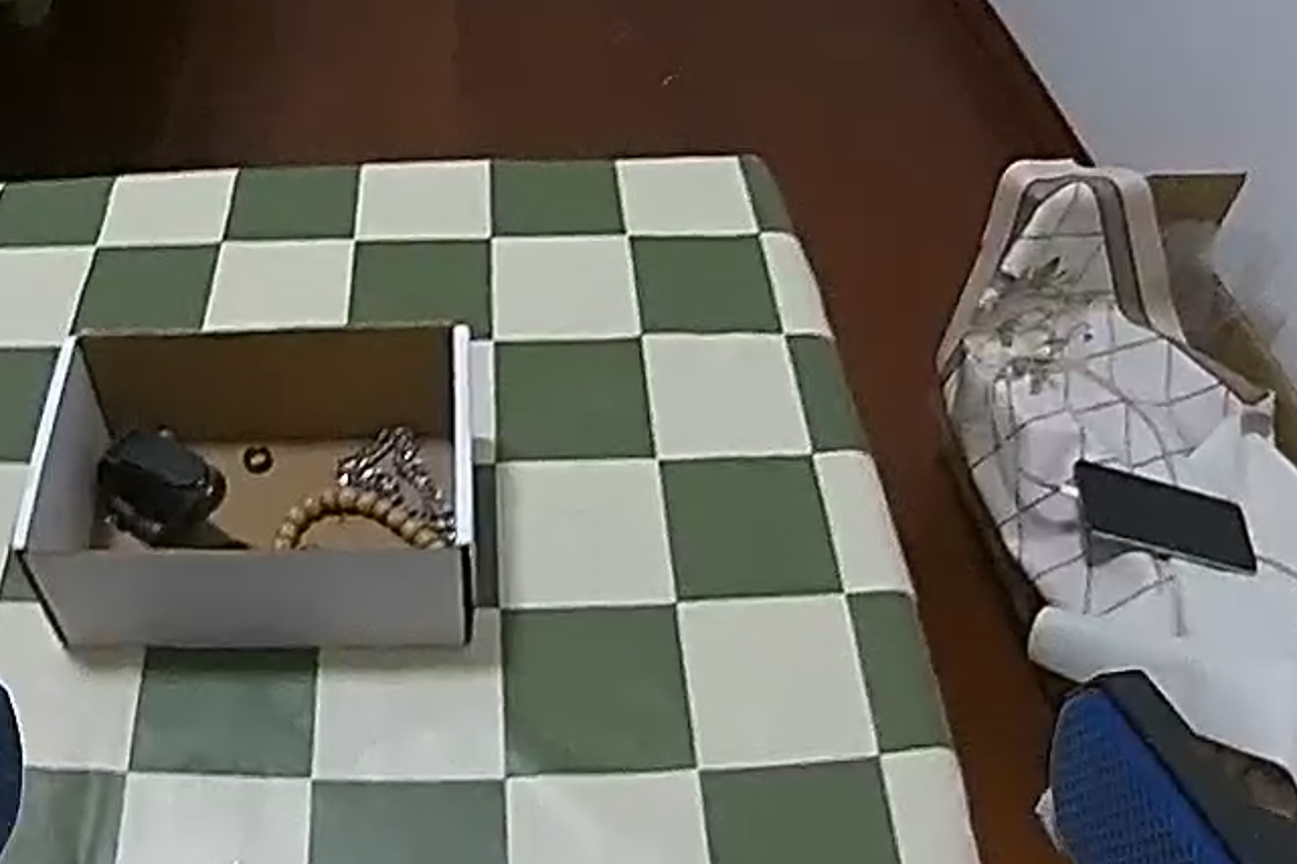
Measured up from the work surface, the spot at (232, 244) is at 0 mm.
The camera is 447 mm above the work surface.
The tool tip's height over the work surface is 330 mm.
